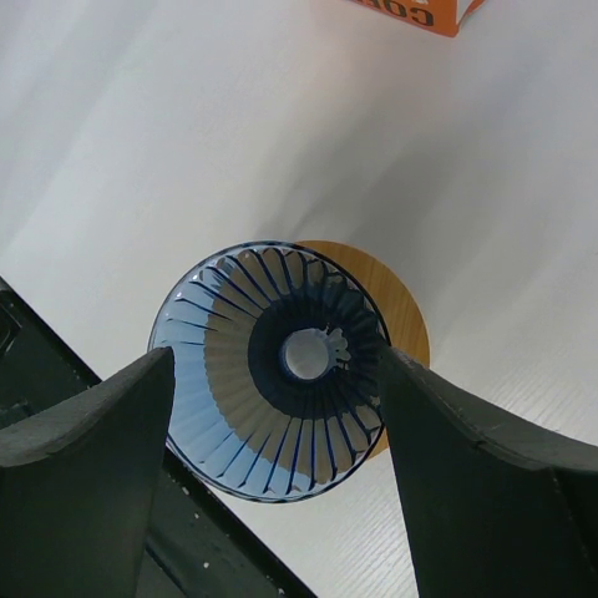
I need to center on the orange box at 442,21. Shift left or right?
From what I can see, right.
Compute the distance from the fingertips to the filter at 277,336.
roughly 95 mm
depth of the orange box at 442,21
Maybe 322 mm.
